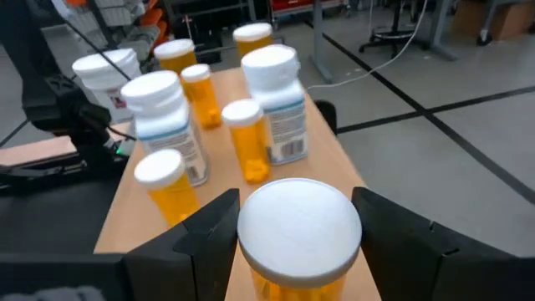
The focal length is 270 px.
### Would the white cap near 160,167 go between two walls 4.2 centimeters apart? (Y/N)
Y

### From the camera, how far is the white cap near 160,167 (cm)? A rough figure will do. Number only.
15

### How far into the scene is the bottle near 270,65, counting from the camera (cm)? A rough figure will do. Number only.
18

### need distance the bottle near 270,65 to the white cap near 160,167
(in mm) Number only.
98

